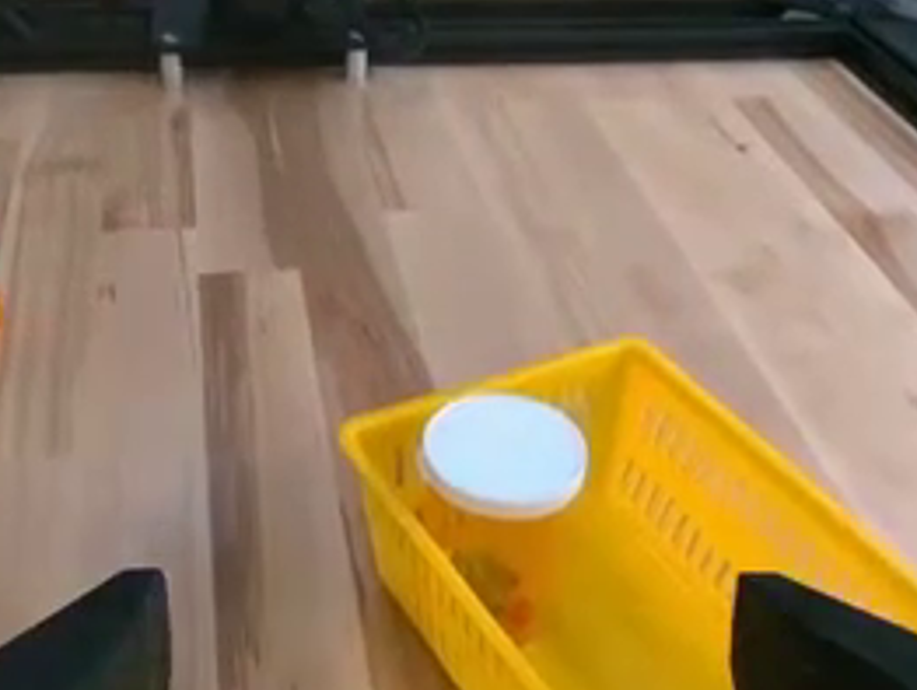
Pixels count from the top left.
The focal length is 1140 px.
Edge to edge, the white cap at (505, 446) spans 4cm.
Looking through the camera, the white cap at (505, 446) is about 31cm away.
As far as I can tell, the yellow basket at (645, 677) is 34cm from the camera.
